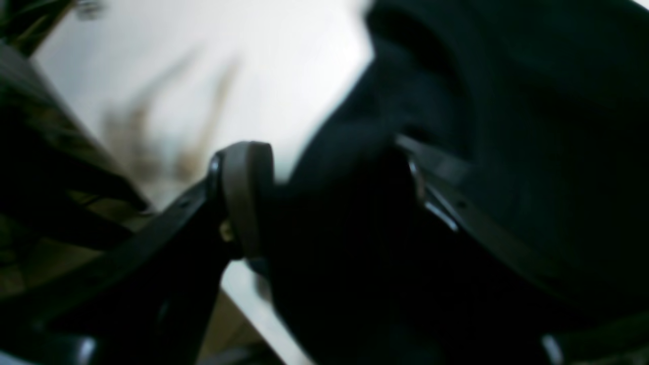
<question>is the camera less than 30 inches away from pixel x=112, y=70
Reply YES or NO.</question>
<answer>YES.</answer>
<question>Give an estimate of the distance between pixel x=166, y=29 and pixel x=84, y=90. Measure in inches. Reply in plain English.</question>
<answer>Best guess: 5.3 inches.</answer>
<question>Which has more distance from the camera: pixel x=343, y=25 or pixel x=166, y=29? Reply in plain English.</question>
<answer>Pixel x=166, y=29 is further.</answer>
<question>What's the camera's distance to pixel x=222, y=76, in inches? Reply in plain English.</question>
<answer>Its depth is about 11.4 inches.</answer>
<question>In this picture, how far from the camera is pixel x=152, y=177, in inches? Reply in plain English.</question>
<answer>Roughly 11.1 inches.</answer>
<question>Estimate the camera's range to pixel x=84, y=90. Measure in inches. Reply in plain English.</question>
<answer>Approximately 14.0 inches.</answer>
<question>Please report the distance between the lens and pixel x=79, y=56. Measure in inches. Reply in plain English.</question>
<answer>14.9 inches.</answer>
